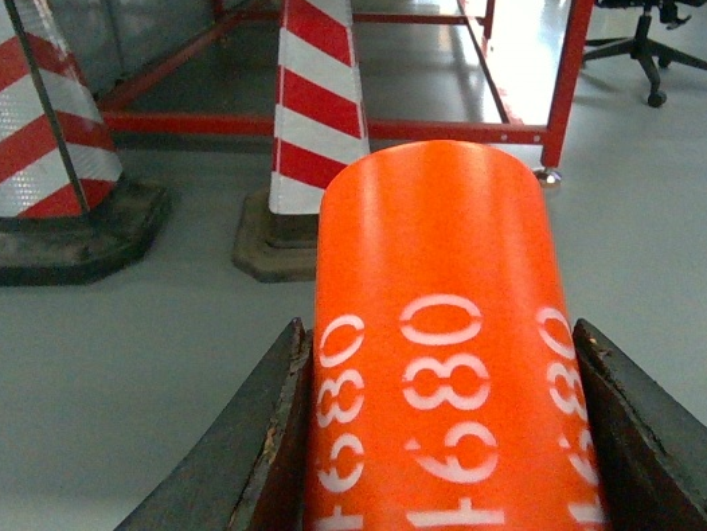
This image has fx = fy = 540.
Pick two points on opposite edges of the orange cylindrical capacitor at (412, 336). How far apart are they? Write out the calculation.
Physical size: about 4.1 cm
Opposite edges: (313, 336), (571, 336)
Size in the image = 571 - 313 = 258 px
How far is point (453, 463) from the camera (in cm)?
6.6
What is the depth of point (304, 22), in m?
0.912
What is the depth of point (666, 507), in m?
0.066
